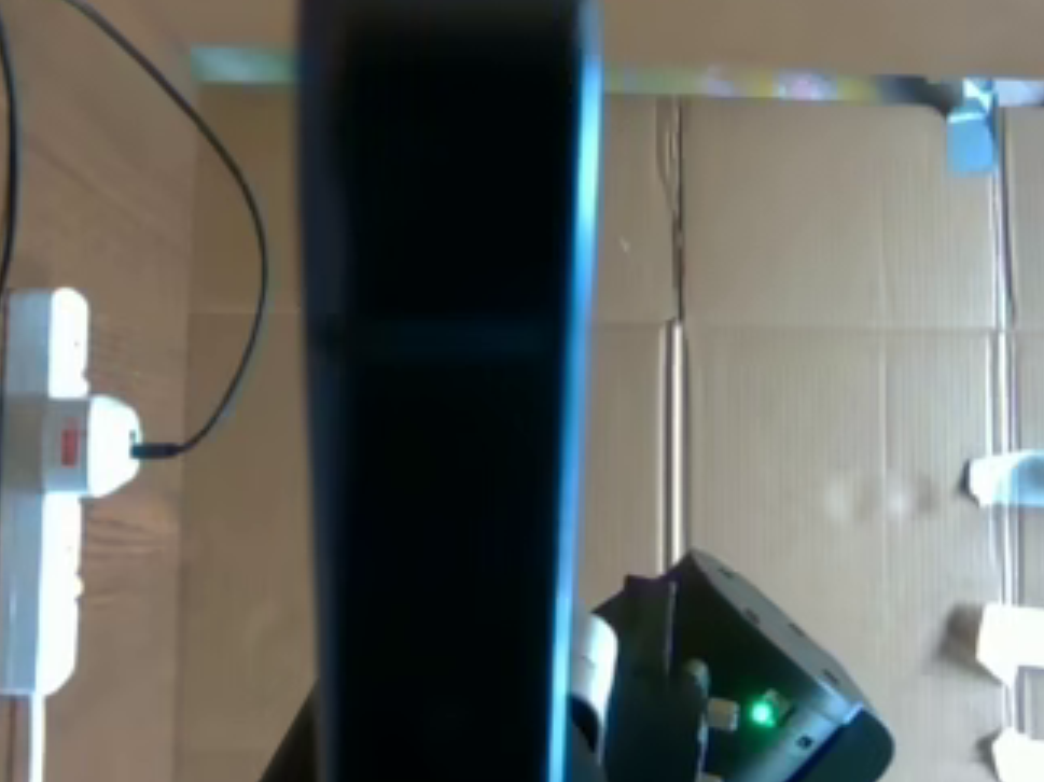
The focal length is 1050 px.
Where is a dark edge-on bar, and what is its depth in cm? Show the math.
Pixel: (450, 298)
Opposite edges: (308, 369), (583, 369)
Apparent size = 583 - 308 = 275 px
Actual size ~ 1.3 cm
Distance = focal length * actual size / apparent size = 1050 * 1.3 / 275 = 5.0 cm
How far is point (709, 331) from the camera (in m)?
0.952
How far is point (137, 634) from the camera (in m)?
0.786
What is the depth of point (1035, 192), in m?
0.967
